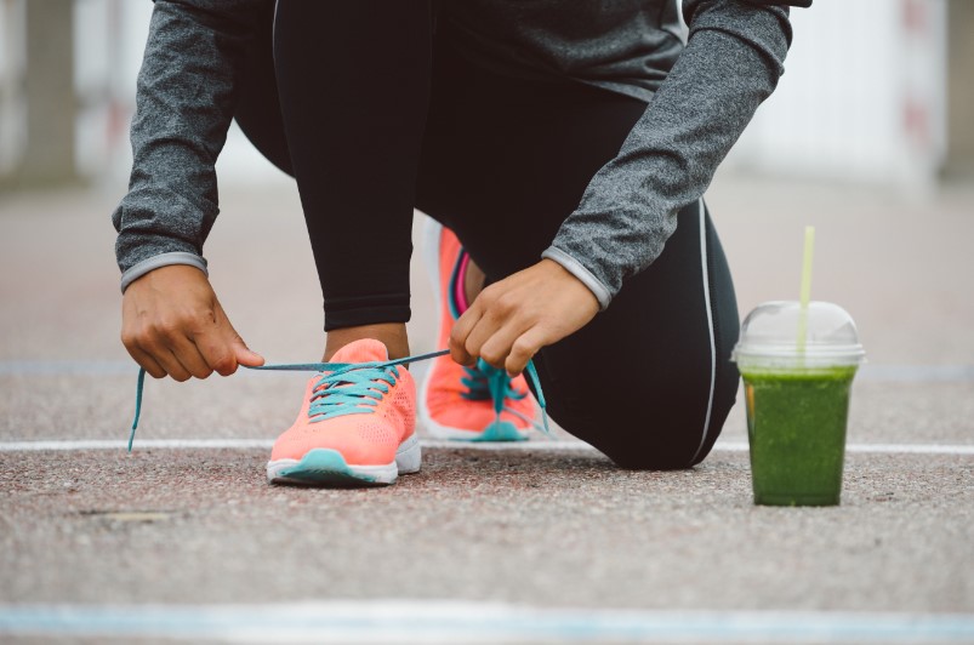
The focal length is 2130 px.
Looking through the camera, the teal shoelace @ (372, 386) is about 1.736 meters away.
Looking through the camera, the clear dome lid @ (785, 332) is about 1.590 meters away.
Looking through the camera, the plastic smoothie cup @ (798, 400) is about 1.586 meters away.
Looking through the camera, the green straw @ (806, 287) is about 1.570 meters away.
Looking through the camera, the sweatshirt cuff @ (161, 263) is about 1.721 meters away.
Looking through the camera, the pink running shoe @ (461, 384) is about 2.111 meters away.
